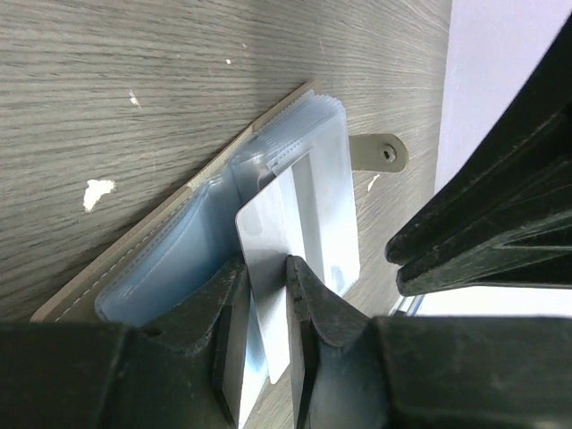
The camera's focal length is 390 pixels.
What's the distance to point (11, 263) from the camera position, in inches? 3.2
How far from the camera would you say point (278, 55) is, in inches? 6.4
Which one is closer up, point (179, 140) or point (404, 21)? point (179, 140)
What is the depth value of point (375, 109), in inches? 11.1
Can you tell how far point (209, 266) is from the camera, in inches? 5.1
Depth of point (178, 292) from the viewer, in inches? 4.7
